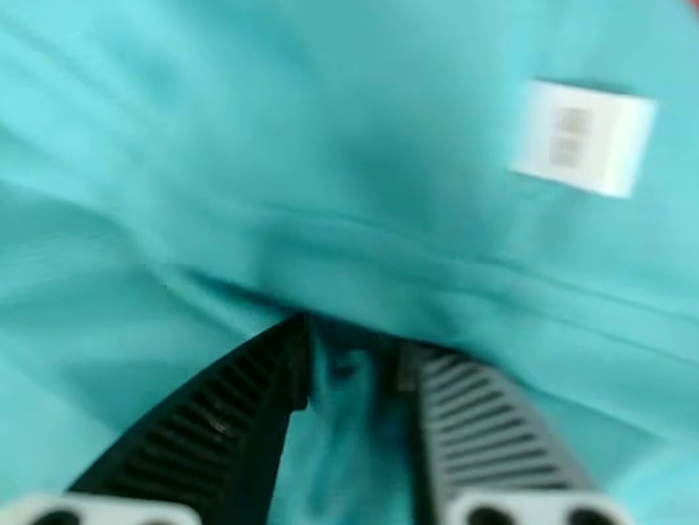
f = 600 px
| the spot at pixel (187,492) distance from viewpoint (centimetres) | 8.4 |
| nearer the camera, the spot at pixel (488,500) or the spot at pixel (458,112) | spot at pixel (488,500) |
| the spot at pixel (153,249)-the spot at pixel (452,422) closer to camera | spot at pixel (452,422) |
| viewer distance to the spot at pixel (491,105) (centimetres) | 10.9 |
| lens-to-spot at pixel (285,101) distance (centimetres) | 12.0 |
